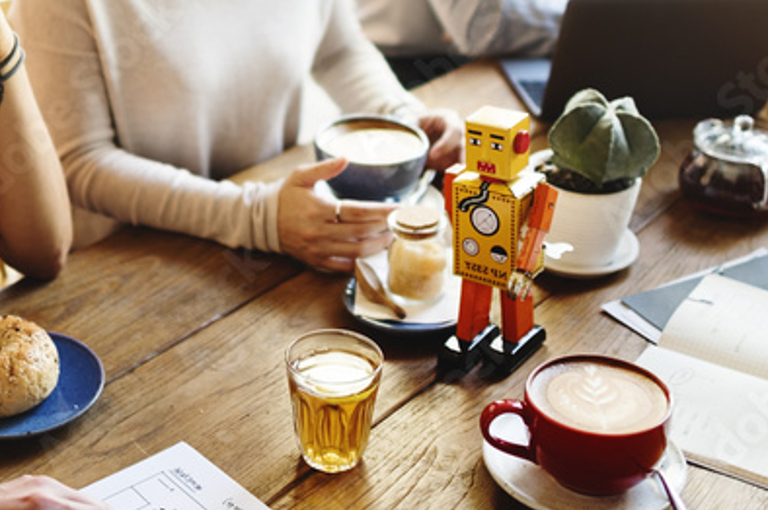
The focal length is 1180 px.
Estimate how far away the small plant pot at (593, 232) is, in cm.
129.7
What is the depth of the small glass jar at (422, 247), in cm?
124.5
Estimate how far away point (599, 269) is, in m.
1.314
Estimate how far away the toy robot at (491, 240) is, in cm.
113.3
